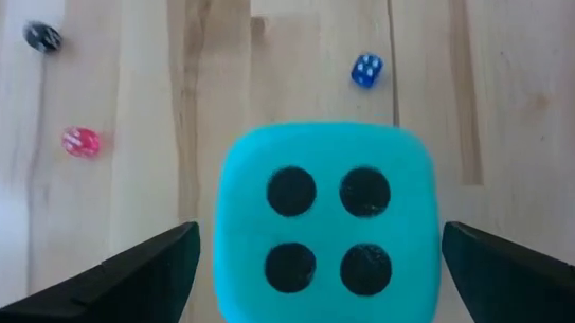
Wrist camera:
Input: Could you tell me how far apart the teal die at (327,230) and the tiny blue die at (367,67) really are (mm)?
Output: 119 millimetres
Input: The tiny blue die at (367,67) width (mm)?
Output: 15 millimetres
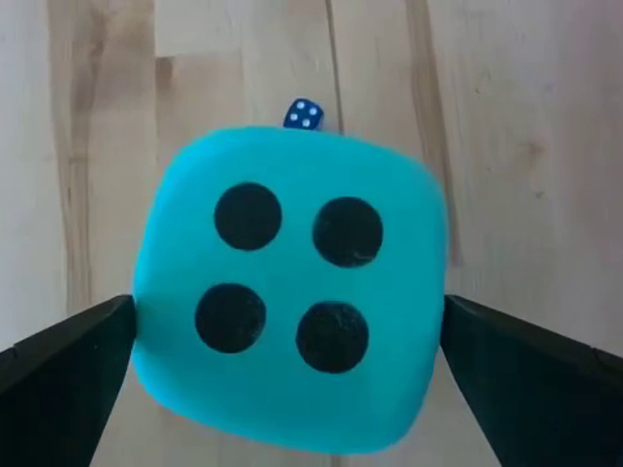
Input: The teal die at (291,270) width (mm)?
Output: 74 millimetres
